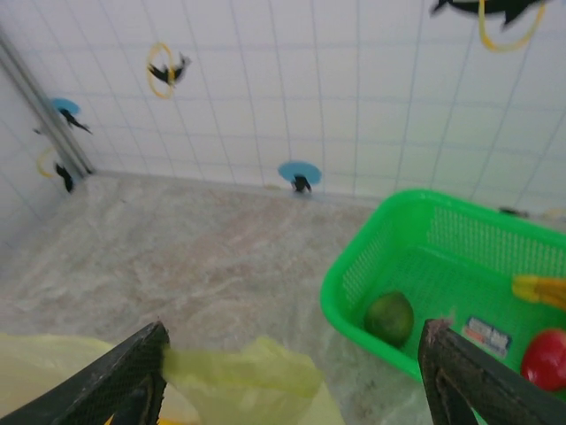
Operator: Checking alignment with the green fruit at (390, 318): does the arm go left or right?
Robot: right
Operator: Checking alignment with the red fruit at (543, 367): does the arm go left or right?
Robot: right
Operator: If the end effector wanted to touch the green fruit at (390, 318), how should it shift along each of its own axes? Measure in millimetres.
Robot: right 122 / down 227 / forward 254
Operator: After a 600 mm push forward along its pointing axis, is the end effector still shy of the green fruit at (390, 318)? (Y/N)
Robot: N
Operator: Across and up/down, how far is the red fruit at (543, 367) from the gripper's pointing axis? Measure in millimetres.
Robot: right 283 / down 250
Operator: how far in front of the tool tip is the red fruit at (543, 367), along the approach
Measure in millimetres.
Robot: 203
